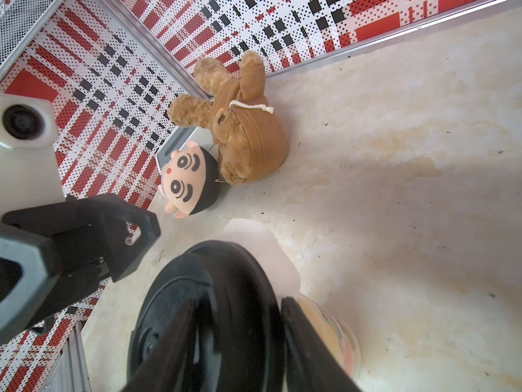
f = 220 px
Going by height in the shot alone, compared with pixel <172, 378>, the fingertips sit higher.
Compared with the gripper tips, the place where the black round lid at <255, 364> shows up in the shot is lower.
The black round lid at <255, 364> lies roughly 0.8 inches from the fingertips.
